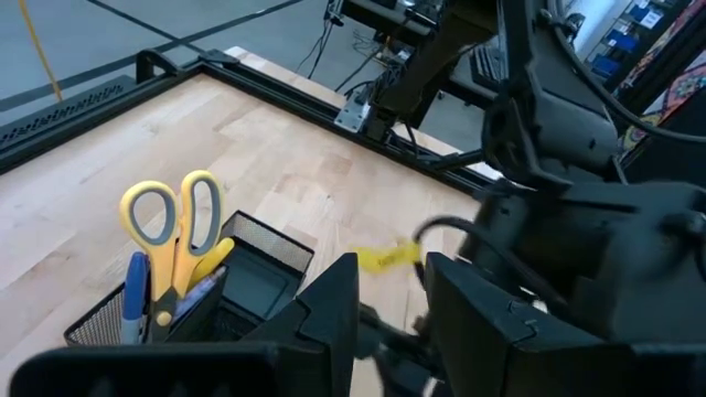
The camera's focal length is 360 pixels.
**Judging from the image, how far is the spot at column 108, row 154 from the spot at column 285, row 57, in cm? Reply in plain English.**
The segment joining the spot at column 108, row 154 and the spot at column 285, row 57 has a length of 270.0 cm.

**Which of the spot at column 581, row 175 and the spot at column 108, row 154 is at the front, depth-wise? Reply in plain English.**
When the spot at column 581, row 175 and the spot at column 108, row 154 are compared by distance to the camera, the closer is the spot at column 581, row 175.

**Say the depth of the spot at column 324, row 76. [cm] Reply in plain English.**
The spot at column 324, row 76 appears at a camera distance of 288.0 cm.

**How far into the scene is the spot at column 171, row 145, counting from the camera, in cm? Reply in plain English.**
The spot at column 171, row 145 appears at a camera distance of 51.7 cm.

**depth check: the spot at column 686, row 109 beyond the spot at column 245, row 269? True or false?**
True

